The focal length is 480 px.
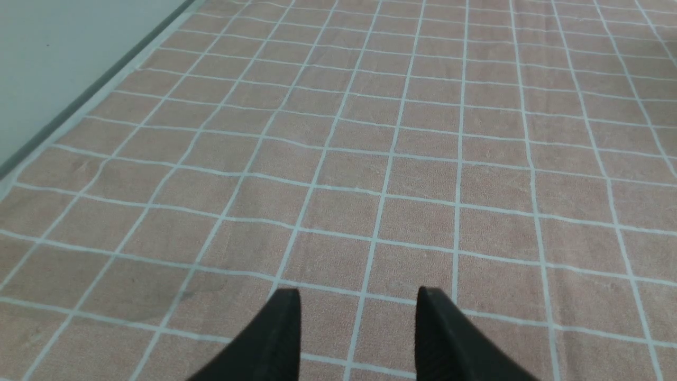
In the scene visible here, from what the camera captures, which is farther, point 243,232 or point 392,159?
point 392,159

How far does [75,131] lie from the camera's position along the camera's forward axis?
0.350 meters

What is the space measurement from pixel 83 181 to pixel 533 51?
385 millimetres

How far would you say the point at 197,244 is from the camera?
27.1 centimetres

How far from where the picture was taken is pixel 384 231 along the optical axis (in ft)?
0.914

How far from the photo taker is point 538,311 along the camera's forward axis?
0.240 m

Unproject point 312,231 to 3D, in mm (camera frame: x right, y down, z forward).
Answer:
(-17, 20, 279)

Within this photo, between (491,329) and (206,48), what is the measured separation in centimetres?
35.3

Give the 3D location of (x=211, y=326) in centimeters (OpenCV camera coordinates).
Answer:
(-6.3, 6.3, 23.3)

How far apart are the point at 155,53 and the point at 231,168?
18.8 cm

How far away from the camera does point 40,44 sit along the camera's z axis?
0.361 m

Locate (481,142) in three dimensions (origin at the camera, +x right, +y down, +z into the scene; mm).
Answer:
(99, -38, 340)

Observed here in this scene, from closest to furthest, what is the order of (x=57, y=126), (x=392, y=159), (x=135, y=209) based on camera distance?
1. (x=135, y=209)
2. (x=392, y=159)
3. (x=57, y=126)

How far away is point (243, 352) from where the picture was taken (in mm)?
85

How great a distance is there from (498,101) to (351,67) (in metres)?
0.127

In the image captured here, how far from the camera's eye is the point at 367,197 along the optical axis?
0.299 metres

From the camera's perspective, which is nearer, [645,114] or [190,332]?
[190,332]

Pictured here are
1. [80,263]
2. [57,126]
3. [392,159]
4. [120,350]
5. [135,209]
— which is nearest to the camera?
[120,350]

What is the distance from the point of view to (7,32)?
33.1 centimetres

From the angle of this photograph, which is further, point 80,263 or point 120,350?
point 80,263

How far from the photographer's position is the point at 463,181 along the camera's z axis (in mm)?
310

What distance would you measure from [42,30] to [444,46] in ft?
1.090

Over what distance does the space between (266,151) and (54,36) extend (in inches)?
7.79
